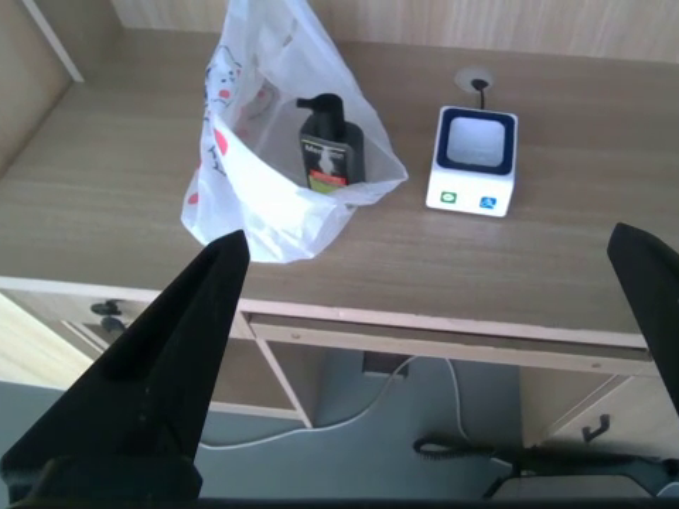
Question: At what distance from the camera does pixel 364,306 appear?
Answer: approx. 47.7 centimetres

Question: Depth ordering question: pixel 50,207 in front of pixel 550,430 relative to the camera? Answer yes or no.
Answer: yes

Question: Where along the depth axis is pixel 627,471, counting from the camera?
Answer: approx. 100.9 centimetres

Question: Compute the depth of pixel 399,349 in camera coordinates.
Answer: approx. 58.9 centimetres

Question: What's the depth to pixel 72,157?
Answer: approx. 62.1 centimetres

